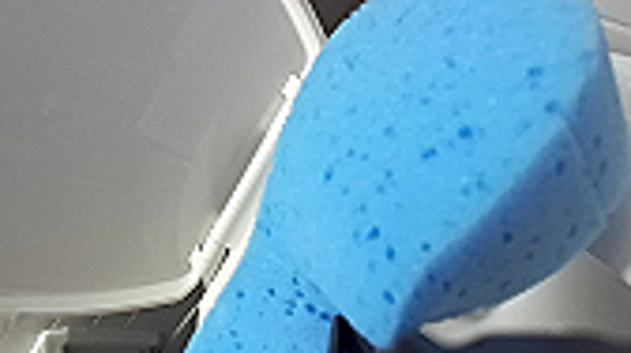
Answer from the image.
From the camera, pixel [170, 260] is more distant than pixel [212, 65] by 6.0 cm.
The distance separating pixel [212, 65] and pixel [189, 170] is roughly 9.4 cm.
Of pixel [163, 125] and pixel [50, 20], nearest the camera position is pixel [50, 20].
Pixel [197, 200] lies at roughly 30.9 cm from the camera.
